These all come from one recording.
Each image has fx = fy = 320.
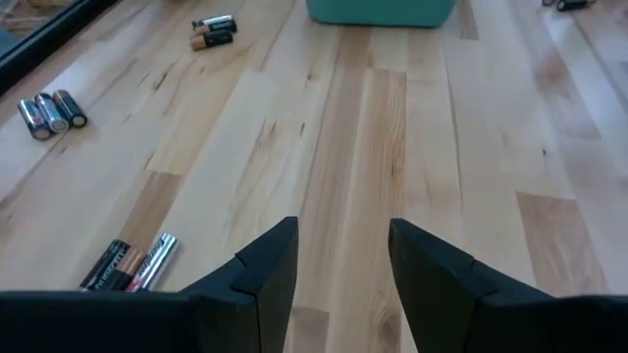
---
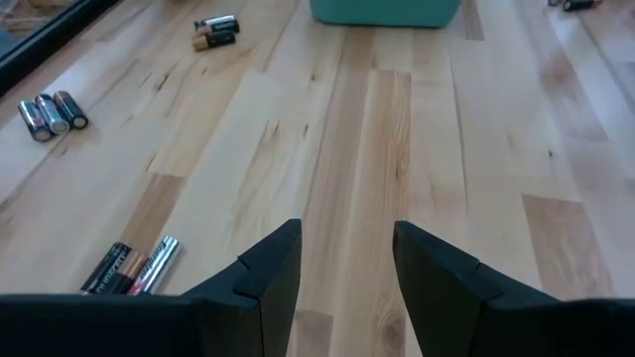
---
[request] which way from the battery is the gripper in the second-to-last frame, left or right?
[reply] right
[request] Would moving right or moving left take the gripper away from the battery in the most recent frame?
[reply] right
